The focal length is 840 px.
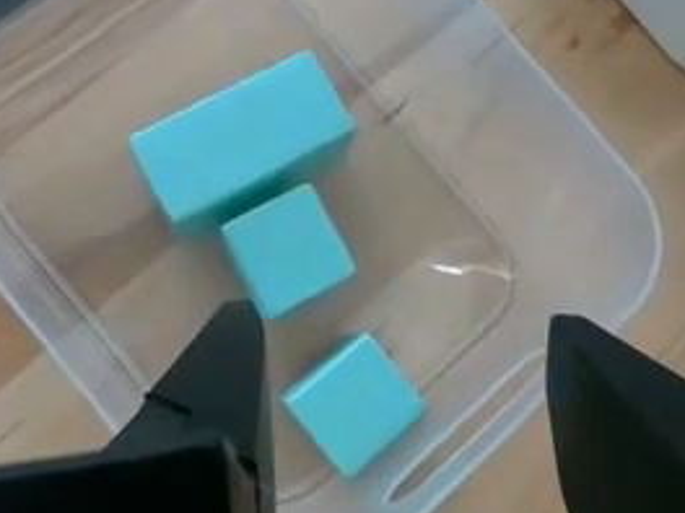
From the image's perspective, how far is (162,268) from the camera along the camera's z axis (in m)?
0.271

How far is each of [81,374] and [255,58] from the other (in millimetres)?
116

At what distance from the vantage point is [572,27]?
0.300 meters

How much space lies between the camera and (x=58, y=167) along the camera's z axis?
271 millimetres

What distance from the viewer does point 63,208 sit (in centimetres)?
27.0

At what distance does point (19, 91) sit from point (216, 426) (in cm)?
23.3

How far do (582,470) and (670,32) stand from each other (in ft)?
0.807

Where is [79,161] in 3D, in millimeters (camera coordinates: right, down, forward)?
(-83, -30, 272)

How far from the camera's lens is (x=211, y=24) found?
284mm

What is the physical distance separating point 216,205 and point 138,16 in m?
0.083

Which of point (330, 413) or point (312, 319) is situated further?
point (312, 319)

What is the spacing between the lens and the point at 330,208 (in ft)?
0.919

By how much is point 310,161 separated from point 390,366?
6.5 centimetres

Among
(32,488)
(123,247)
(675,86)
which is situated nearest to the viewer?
(32,488)

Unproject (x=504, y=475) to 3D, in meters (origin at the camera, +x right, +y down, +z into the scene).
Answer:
(0.053, 0.071, 0.273)

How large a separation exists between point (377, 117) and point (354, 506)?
0.418 ft

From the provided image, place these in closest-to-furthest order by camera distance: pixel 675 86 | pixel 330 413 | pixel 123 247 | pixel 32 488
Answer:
pixel 32 488
pixel 330 413
pixel 123 247
pixel 675 86

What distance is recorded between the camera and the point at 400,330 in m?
0.277

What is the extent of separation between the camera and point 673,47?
0.297m

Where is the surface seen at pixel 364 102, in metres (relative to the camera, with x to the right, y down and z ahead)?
(0.008, -0.053, 0.287)

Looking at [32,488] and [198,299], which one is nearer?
[32,488]

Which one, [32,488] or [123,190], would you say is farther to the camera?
[123,190]

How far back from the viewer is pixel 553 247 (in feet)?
0.942
